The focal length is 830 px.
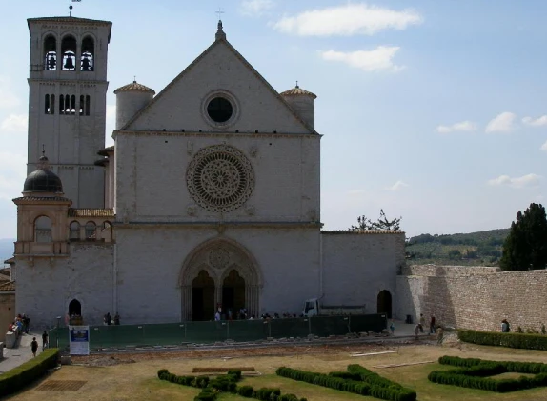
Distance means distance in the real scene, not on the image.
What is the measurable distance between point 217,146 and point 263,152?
2.47 meters

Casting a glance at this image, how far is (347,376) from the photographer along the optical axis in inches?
1049

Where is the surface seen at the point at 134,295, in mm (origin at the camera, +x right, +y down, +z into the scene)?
(-7038, 4836, 42080)

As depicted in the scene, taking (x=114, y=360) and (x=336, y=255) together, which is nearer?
(x=114, y=360)

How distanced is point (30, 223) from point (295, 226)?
44.7 ft

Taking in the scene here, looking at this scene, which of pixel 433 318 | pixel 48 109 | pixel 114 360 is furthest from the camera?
pixel 48 109

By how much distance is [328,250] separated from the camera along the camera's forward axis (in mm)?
45025

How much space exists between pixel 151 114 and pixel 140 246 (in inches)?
269

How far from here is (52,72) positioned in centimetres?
5478

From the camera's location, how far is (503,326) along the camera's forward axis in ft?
114

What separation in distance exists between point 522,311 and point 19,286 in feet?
77.0

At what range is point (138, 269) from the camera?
42.2 m

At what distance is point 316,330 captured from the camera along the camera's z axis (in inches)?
1505

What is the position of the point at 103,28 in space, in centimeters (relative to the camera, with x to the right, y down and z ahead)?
(-1137, -1152, 5573)

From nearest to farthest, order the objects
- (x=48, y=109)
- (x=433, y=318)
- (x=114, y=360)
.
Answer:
(x=114, y=360)
(x=433, y=318)
(x=48, y=109)

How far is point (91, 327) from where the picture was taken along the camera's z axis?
113 ft

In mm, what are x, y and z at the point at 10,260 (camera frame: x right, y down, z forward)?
(-16275, 3717, 51214)

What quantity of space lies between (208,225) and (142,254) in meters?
3.71

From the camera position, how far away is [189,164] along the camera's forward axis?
43321mm

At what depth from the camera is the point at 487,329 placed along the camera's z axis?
36984 millimetres

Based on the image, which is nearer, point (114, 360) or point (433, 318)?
point (114, 360)

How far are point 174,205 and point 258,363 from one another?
13826mm

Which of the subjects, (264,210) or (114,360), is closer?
(114,360)
